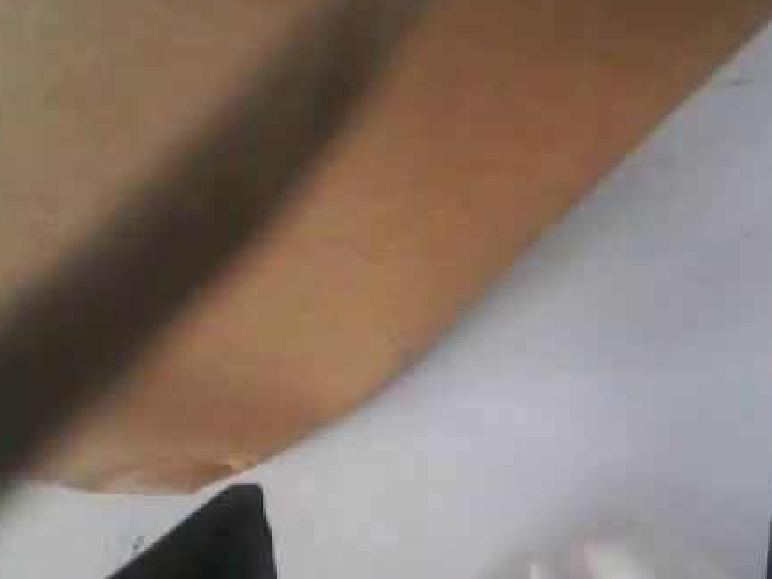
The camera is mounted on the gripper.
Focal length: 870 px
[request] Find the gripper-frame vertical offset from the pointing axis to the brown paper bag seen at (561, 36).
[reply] 7 centimeters up
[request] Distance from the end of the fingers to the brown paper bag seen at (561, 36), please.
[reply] roughly 7 centimeters
